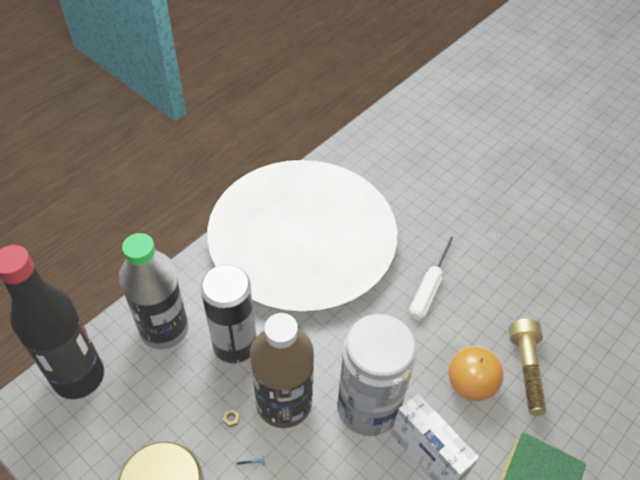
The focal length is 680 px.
How far is the bolt at <530, 362> from where the picture was taken?

Approx. 30.5 inches

In this picture, how far from the camera is the plate at <304, 234>?

Approx. 35.8 inches

How far is the screwdriver at <427, 289> from me, looking through this camera?

Approx. 33.2 inches

How much further away from here is the point at <352, 105> than the point at <22, 309>?

Approx. 52.8 inches

